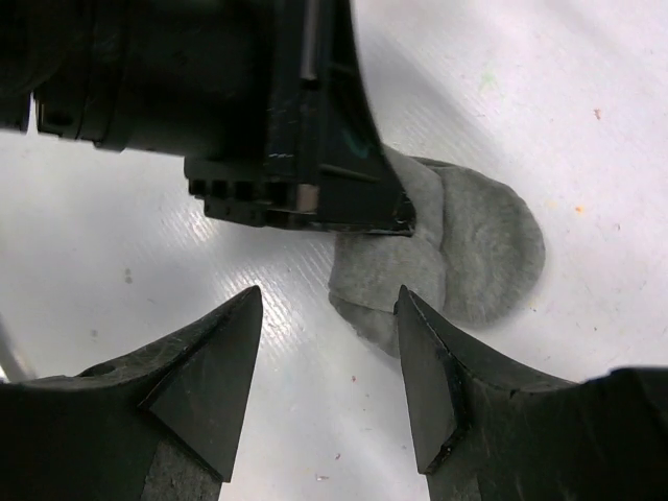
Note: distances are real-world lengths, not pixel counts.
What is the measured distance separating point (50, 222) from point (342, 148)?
214mm

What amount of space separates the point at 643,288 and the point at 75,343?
32.9cm

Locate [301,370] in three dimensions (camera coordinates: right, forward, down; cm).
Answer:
(-2.3, 23.2, 6.9)

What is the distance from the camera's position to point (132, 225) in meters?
0.257

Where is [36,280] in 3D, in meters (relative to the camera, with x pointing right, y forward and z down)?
(-0.197, 0.261, 0.021)

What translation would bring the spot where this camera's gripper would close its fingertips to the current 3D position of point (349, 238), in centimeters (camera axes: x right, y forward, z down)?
(0.8, 4.7, -2.3)

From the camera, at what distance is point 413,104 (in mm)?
242

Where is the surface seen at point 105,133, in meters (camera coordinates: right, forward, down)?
(-0.068, 0.116, -0.033)

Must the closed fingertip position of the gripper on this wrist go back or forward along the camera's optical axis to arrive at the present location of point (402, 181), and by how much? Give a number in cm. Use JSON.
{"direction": "forward", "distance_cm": 5.4}

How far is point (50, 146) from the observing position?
0.272 meters

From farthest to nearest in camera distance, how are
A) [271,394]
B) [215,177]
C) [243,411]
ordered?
[271,394]
[215,177]
[243,411]

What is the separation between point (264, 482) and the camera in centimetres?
22.7

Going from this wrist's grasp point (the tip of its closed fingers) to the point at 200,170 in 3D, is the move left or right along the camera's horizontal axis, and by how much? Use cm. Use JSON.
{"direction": "left", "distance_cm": 5.2}

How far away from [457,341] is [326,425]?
0.156 meters

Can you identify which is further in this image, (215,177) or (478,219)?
(478,219)

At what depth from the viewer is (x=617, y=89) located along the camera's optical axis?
0.747 ft

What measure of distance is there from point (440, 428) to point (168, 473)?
2.05 inches

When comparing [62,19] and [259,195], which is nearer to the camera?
[62,19]

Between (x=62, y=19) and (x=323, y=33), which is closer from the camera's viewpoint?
(x=62, y=19)

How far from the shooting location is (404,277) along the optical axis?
19.1cm

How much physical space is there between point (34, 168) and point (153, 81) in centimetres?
22.1

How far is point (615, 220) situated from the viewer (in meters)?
0.220

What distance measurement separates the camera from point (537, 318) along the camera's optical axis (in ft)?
0.718

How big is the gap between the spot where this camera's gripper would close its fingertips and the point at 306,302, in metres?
0.089

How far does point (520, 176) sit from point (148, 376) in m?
0.216

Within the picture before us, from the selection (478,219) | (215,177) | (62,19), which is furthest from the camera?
(478,219)

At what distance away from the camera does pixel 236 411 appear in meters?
0.115
